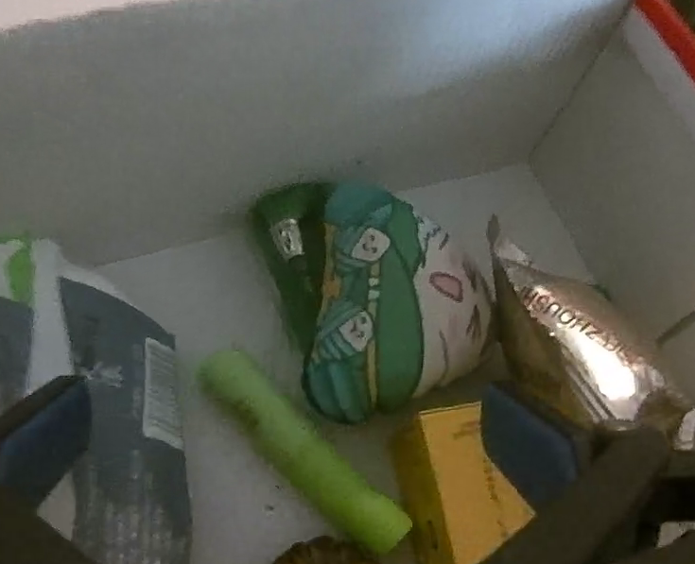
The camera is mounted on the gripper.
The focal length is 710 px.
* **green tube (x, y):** column 301, row 453
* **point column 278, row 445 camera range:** 213 mm
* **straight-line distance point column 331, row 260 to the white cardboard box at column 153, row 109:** 75 mm
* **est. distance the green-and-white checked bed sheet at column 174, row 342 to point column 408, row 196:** not in view
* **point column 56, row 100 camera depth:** 163 mm
